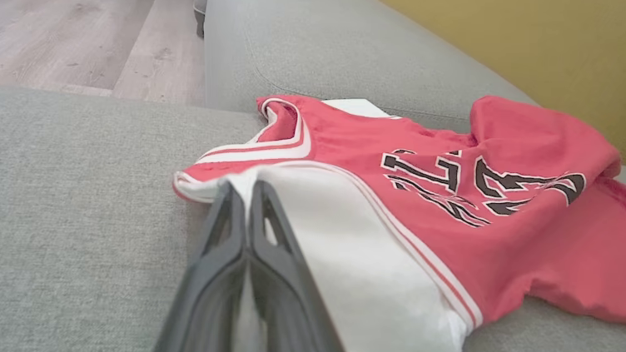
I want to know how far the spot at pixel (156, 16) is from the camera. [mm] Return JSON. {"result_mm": 1757}
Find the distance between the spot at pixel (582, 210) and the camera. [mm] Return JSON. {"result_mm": 333}
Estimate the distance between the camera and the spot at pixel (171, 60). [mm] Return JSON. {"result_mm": 1377}
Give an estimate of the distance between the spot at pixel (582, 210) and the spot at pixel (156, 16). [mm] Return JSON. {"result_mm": 1858}
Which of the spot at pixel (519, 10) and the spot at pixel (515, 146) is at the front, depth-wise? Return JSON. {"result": "spot at pixel (515, 146)"}
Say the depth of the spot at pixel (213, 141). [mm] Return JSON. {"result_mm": 303}
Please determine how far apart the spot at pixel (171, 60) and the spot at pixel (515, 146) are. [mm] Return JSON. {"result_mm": 1256}
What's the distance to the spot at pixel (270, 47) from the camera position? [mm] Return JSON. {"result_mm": 651}
